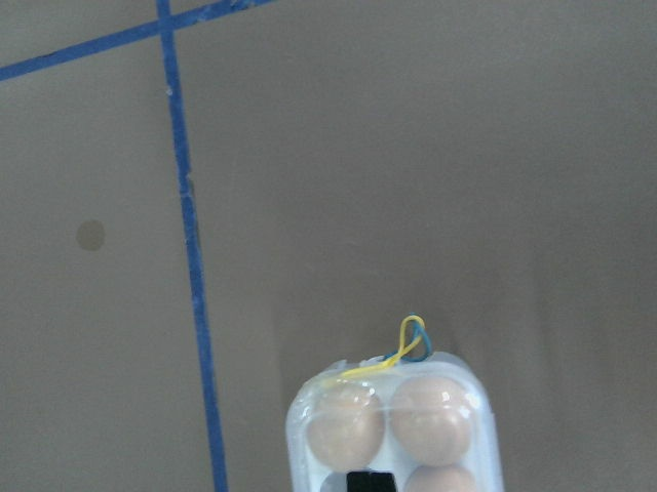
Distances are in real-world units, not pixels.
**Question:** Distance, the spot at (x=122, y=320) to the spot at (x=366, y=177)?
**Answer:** 19.4 cm

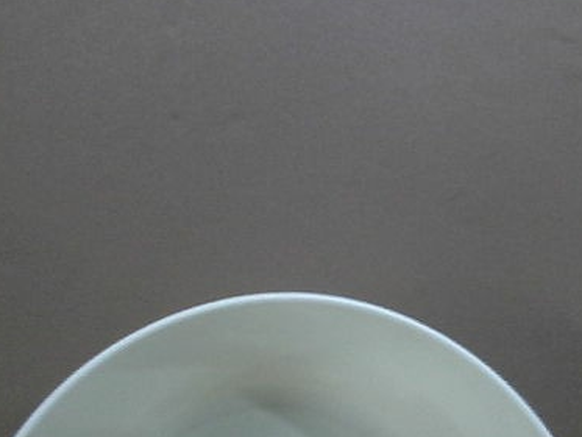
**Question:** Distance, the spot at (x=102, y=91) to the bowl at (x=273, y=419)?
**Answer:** 10.2 cm

